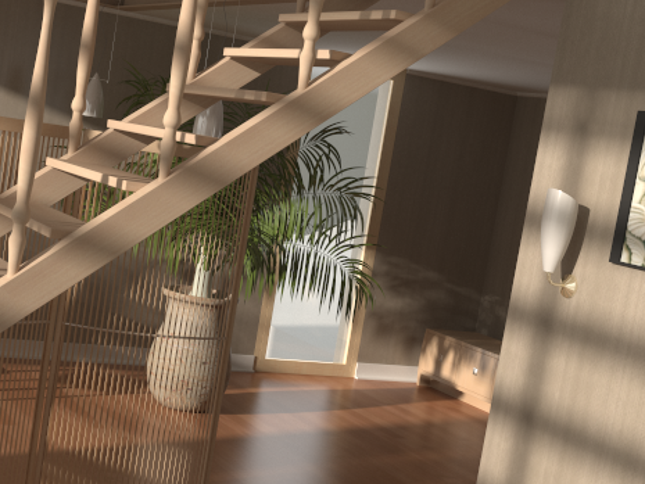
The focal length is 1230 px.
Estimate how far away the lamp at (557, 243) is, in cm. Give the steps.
Edge pixels: (564, 191), (561, 293)
Physical span ≈ 33.8 cm
Span in pixels = √((564 − 561)² + (293 − 191)²) = 102 px
Depth = focal length × physical span / span in pixels = 1230 × 33.8 / 102 = 407.6 cm
